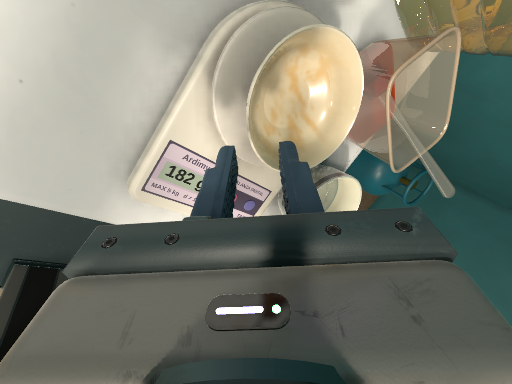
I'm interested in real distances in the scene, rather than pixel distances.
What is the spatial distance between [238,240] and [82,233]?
1010 mm

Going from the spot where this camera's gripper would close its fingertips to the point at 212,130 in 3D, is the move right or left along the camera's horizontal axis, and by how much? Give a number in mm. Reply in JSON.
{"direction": "left", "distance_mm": 42}

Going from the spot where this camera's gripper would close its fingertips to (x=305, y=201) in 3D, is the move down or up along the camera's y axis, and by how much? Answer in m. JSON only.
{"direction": "down", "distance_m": 0.029}

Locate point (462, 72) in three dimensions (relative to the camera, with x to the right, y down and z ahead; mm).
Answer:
(684, -396, 772)

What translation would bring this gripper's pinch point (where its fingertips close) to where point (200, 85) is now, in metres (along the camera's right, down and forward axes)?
(-0.048, -0.064, 0.033)

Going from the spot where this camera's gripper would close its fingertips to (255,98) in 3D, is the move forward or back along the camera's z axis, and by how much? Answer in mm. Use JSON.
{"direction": "forward", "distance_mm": 33}

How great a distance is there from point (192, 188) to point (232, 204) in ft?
0.396

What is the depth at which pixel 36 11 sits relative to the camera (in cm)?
15.2

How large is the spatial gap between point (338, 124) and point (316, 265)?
0.649 feet

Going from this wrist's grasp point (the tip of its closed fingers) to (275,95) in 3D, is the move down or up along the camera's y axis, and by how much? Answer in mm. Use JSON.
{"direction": "up", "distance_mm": 63}

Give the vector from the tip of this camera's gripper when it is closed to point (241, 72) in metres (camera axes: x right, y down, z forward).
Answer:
(-0.013, -0.074, 0.030)

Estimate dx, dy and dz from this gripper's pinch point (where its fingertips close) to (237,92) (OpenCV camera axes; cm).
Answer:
(-1.7, -6.0, 3.7)

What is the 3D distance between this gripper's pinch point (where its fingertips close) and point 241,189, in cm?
11.2

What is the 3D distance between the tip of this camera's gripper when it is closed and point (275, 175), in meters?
0.123

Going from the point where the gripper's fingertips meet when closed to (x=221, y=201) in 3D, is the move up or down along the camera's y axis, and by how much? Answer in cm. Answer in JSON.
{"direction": "down", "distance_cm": 2.9}

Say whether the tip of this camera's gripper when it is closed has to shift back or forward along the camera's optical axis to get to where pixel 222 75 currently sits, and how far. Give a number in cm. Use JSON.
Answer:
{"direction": "forward", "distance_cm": 2.5}

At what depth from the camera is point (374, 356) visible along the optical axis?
0.145ft

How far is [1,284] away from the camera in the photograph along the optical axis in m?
0.807

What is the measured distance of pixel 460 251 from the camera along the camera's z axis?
1.648 meters

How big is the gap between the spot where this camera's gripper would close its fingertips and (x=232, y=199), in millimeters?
46
